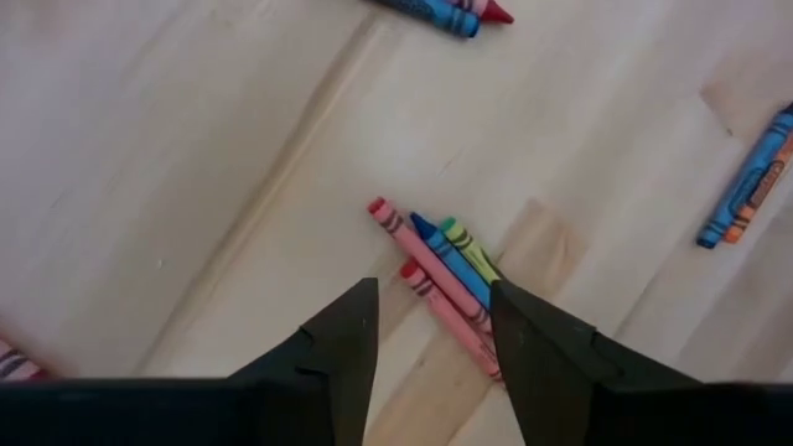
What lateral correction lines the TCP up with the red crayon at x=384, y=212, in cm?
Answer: 1.7cm left
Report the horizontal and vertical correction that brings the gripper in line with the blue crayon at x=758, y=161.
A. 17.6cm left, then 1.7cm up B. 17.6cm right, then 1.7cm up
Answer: B.
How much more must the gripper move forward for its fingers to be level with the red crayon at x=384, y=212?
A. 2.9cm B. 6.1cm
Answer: B.
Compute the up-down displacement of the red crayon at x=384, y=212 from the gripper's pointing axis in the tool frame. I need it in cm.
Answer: 0.4cm up
